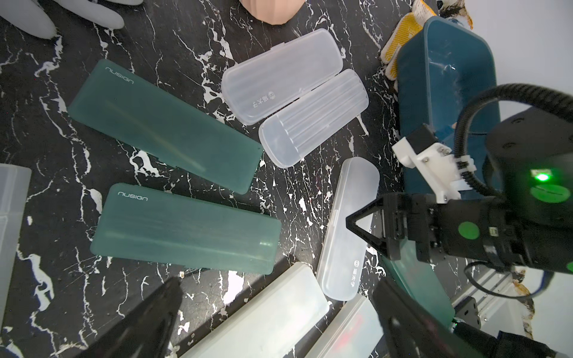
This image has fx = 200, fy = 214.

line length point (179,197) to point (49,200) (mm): 124
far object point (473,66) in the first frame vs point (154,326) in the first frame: point (473,66) in the first frame
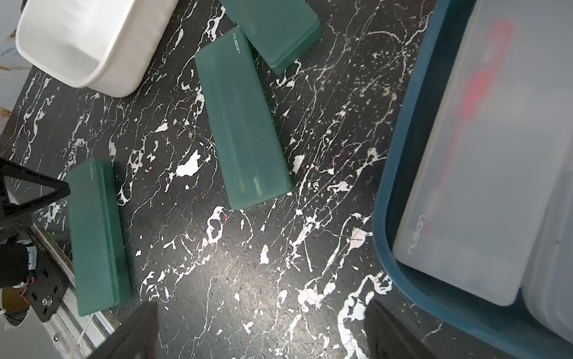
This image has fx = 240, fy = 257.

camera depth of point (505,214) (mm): 174
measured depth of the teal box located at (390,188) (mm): 177
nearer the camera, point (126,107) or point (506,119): point (506,119)
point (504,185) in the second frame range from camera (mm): 176
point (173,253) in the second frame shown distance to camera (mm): 301
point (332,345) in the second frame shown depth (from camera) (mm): 239
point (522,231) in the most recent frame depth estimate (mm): 171
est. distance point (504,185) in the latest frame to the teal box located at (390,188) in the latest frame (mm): 71
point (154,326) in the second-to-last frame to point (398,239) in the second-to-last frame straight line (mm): 217
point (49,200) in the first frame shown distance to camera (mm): 202
